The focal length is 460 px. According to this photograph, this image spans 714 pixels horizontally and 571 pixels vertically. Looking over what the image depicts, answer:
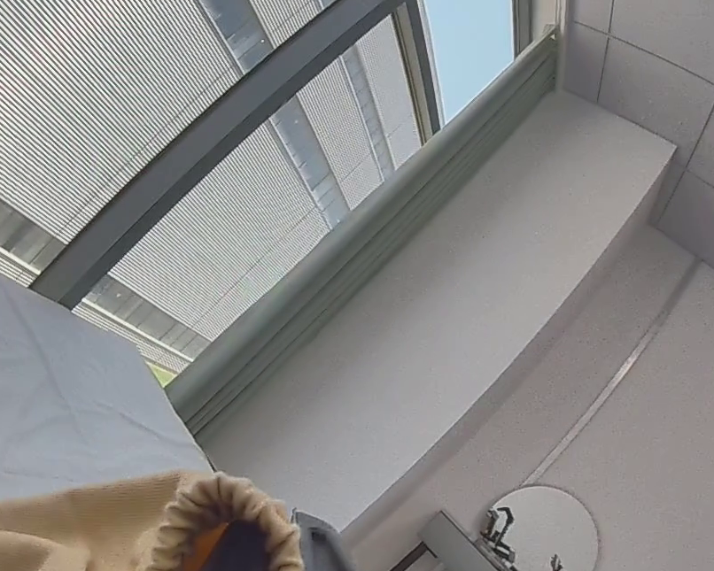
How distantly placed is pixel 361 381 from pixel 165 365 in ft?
2.87

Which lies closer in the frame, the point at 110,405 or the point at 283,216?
the point at 110,405

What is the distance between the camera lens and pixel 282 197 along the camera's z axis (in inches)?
67.79

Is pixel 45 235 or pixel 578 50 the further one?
pixel 578 50

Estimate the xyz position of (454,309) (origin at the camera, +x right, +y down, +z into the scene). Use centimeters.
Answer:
(45.8, 11.0, 216.1)

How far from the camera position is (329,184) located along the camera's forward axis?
6.162 feet

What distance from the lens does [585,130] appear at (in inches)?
97.75

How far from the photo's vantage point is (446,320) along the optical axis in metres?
2.15

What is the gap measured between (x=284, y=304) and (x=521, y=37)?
197.1cm

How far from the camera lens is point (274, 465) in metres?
1.96

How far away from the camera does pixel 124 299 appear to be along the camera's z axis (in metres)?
1.44

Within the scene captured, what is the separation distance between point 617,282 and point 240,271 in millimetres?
2310

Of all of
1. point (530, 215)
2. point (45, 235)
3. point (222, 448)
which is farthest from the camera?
point (530, 215)

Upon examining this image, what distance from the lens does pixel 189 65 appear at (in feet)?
3.97

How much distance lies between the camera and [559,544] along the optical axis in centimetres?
224.2

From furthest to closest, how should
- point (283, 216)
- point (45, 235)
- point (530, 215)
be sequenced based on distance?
point (530, 215)
point (283, 216)
point (45, 235)

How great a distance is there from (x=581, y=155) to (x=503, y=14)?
2.801 feet

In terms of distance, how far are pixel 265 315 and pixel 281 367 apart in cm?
39.3

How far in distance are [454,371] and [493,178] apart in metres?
1.07

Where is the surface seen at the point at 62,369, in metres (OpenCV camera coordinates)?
(-0.684, 0.204, 0.928)

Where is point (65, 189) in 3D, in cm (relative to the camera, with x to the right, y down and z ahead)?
(-83.1, -28.2, 114.1)

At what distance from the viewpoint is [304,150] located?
1.66 meters
